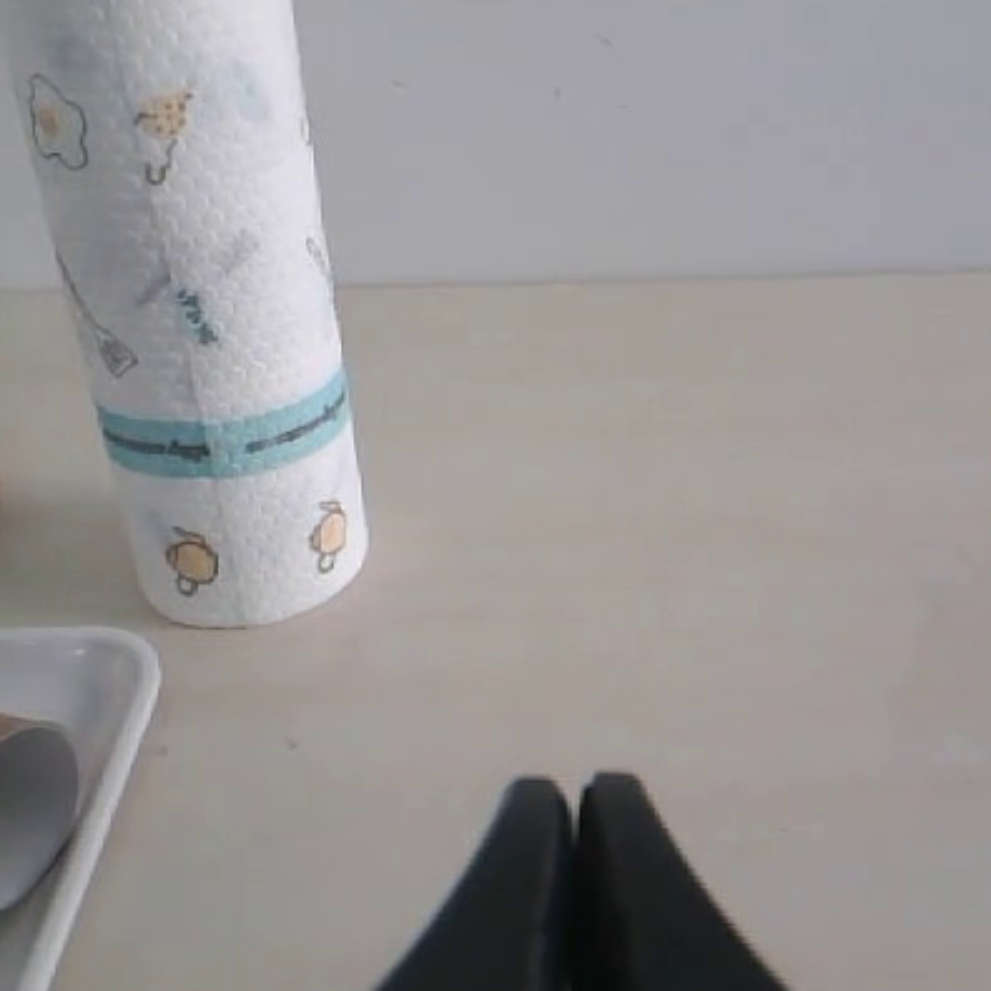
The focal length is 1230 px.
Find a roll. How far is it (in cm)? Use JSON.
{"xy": [161, 91], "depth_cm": 33.3}
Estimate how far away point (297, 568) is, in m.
0.42
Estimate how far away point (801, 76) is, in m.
0.60
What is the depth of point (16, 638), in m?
0.42
